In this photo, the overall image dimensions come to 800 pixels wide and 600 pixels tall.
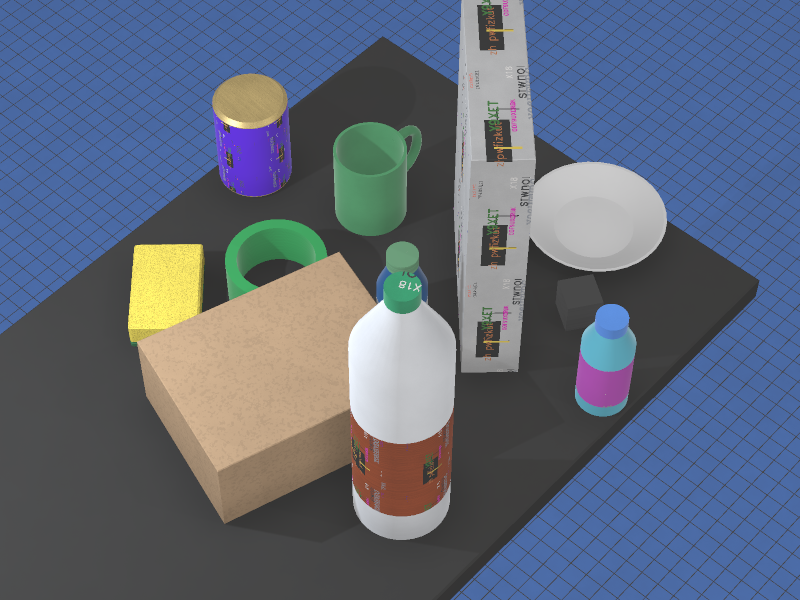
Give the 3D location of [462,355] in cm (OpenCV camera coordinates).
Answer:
(5.9, 5.2, 185.7)

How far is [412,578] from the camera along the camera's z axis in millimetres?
1744

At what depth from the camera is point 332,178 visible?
2.028 meters

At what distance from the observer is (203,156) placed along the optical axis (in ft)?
10.817

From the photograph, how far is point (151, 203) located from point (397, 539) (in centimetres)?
156.6

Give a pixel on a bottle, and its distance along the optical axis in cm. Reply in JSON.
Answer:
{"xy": [401, 412], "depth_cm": 160.8}

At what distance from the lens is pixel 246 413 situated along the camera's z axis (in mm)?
1745

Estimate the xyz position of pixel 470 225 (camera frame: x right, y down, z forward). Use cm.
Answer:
(6.1, -6.4, 170.6)

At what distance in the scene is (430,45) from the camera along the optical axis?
11.339 ft

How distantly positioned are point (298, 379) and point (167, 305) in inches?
7.50

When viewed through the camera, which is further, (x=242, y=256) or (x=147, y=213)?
(x=147, y=213)

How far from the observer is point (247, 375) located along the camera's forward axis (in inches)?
69.67

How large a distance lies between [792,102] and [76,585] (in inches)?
78.04

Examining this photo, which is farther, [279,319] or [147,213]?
[147,213]

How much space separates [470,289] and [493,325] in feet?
0.193

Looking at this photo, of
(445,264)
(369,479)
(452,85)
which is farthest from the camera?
(452,85)

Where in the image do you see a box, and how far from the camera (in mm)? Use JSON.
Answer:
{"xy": [492, 183], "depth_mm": 1663}

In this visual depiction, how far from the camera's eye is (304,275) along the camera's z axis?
1839 millimetres

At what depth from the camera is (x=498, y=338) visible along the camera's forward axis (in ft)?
6.025
